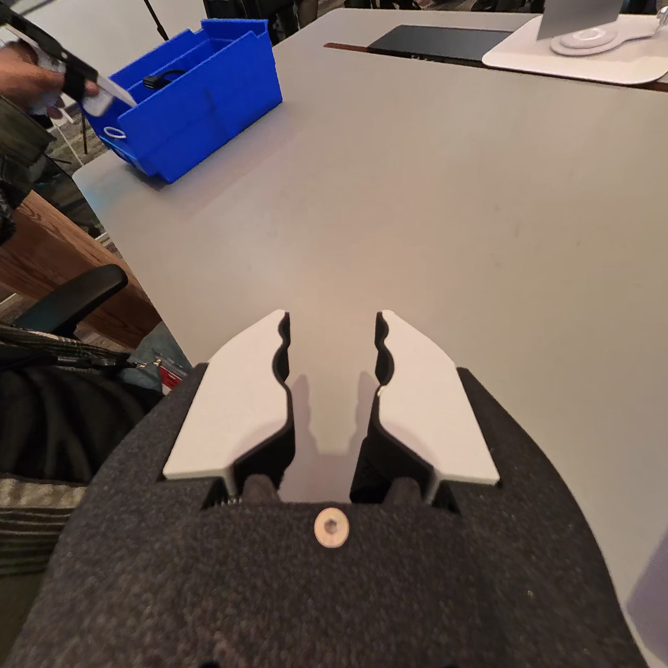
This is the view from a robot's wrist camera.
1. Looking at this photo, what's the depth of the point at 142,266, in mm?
377 millimetres
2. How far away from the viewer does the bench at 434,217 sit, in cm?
30.3 centimetres
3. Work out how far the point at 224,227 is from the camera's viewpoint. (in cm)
37.8 centimetres
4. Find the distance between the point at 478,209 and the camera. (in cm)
29.4 centimetres
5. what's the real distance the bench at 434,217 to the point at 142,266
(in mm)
375 millimetres
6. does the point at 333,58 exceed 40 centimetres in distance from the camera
yes
